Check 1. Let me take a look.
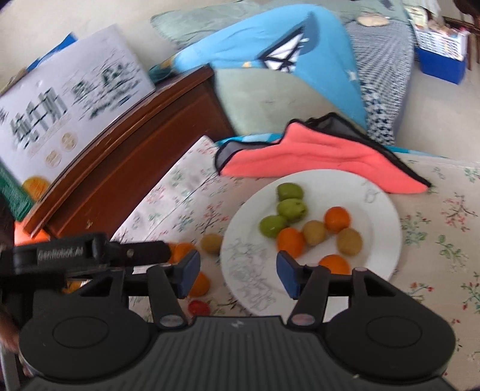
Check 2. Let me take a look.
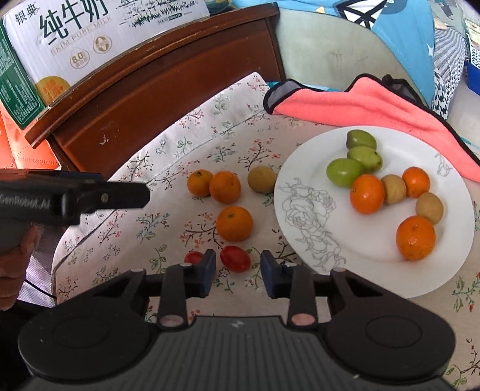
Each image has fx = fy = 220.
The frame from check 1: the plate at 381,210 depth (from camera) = 21 cm
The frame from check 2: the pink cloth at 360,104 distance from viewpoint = 24 cm
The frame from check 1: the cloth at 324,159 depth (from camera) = 30 cm
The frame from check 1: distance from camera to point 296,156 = 32 cm
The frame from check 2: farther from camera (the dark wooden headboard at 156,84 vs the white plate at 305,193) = the dark wooden headboard
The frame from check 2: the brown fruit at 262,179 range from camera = 22 cm
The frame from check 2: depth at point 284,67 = 43 cm
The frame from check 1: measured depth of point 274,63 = 32 cm
